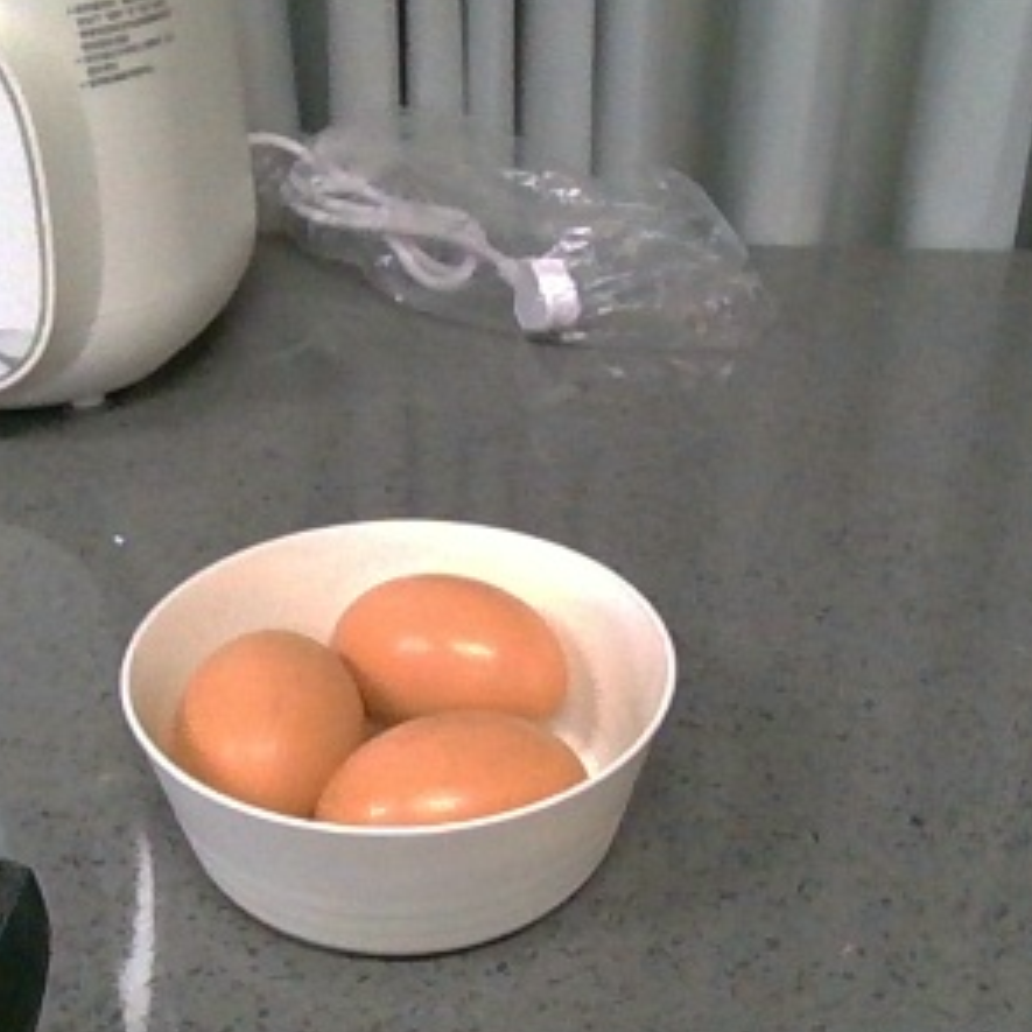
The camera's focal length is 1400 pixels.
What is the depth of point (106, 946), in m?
0.291
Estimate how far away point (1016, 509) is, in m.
0.466
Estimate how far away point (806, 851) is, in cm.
31.7
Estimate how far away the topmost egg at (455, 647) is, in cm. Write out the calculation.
True size ~ 5.2 cm
Endpoints: (337, 647), (561, 647)
Size in the image = 561 - 337 = 224 px
Depth = focal length * true size / size in the image = 1400 * 5.2 / 224 = 32.5 cm
